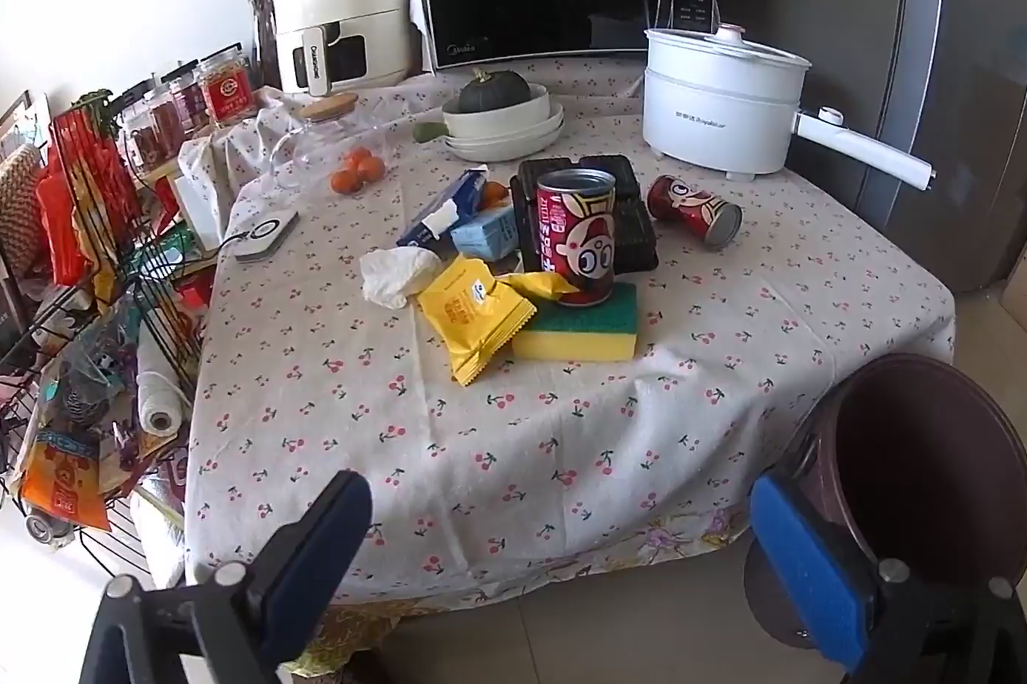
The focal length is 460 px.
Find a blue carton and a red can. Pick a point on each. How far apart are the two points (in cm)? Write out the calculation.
Blue carton: at (487, 237), depth ≈ 37.2 cm
Red can: at (577, 231), depth ≈ 27.9 cm
Offset across the image ≈ 7.5 cm
Depth offset = 37.2 - 27.9 = 9.3 cm
Total distance = sqrt(offset across the image^2 + depth offset^2) = sqrt(7.5^2 + 9.3^2) = 11.9 cm
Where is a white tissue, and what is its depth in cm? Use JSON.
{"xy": [396, 274], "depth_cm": 35.7}
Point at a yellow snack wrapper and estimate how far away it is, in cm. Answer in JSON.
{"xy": [474, 311], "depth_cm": 33.3}
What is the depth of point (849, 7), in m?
0.441
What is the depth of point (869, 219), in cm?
58.3
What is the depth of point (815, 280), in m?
0.374
